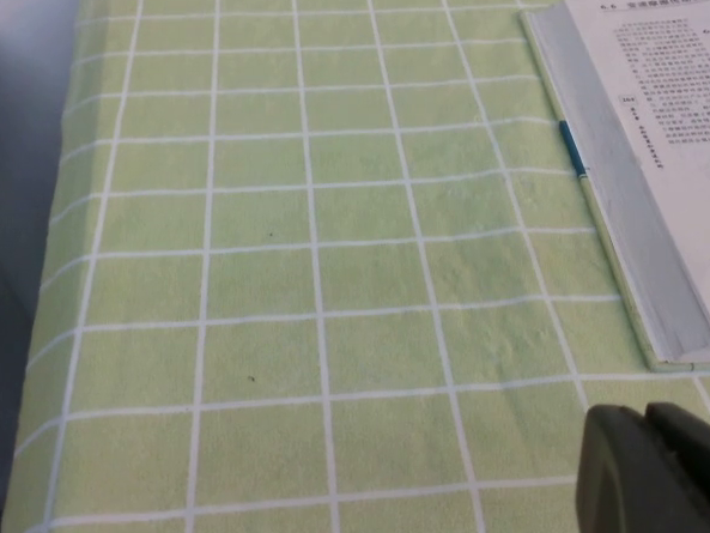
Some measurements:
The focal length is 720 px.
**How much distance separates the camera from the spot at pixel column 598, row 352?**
about 28.8 cm

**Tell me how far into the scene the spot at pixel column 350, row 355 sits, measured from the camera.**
about 28.3 cm

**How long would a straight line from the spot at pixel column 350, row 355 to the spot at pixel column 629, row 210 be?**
about 15.2 cm

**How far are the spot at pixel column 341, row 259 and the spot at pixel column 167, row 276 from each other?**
about 7.5 cm

